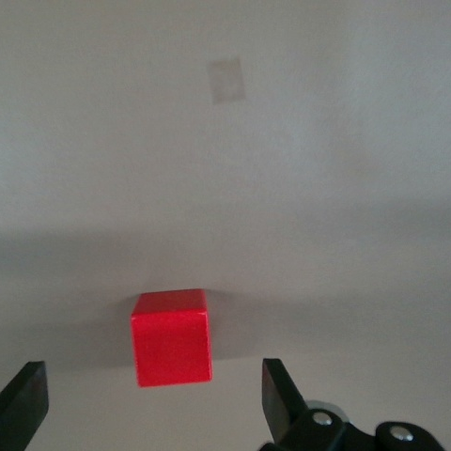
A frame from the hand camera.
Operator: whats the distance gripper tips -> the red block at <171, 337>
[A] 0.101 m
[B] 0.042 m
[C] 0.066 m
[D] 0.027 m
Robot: [C]
